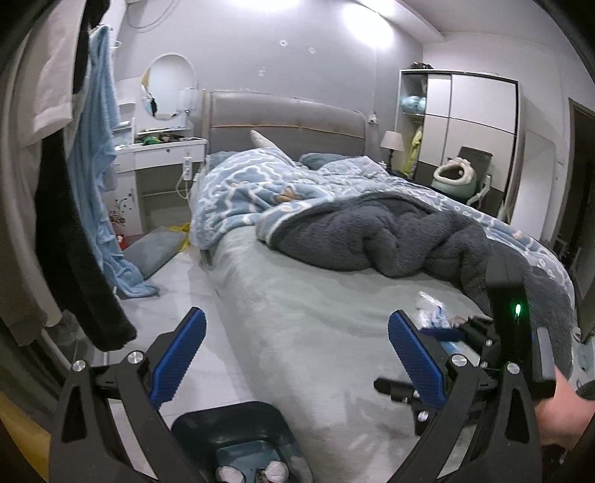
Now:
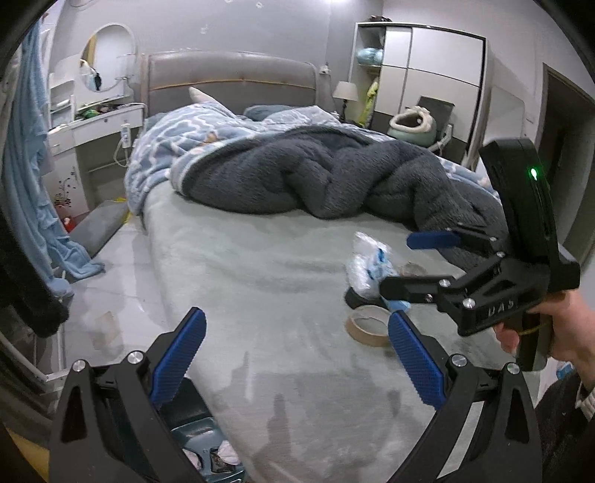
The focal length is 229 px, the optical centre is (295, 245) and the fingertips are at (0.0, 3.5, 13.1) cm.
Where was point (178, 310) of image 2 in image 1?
[278, 346]
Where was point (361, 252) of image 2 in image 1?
[424, 307]
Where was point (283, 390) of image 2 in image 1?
[364, 420]
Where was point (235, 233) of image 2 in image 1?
[324, 286]
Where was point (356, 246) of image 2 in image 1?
[419, 302]
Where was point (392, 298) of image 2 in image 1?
[443, 340]
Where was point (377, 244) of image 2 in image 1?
[435, 301]
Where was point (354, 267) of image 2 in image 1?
[419, 319]
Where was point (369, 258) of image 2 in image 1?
[431, 313]
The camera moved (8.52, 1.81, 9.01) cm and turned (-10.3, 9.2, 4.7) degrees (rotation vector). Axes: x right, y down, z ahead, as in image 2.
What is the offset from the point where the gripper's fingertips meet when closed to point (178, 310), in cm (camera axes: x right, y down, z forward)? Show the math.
Same point in image 1: (278, 346)
Lens distortion: too large to triangulate
Estimated depth ≈ 26.7 cm
Right of the camera ≈ -15.5 cm
Down from the camera ≈ 8.7 cm
From the fingertips = (right, down, depth) - fingertips = (-15.5, 8.7, 26.7) - (0.0, 3.5, 13.1) = (-15.5, 5.2, 13.6) cm
Would closing now pinch that exact spot? no
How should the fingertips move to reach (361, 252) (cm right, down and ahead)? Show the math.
Same point in image 1: (424, 307)
Lens distortion: too large to triangulate
Estimated depth ≈ 32.6 cm
Right of the camera ≈ 9.8 cm
Down from the camera ≈ 0.9 cm
From the fingertips = (right, down, depth) - fingertips = (9.8, 0.9, 32.6) - (0.0, 3.5, 13.1) = (9.8, -2.6, 19.5) cm
Would closing now pinch that exact spot? no
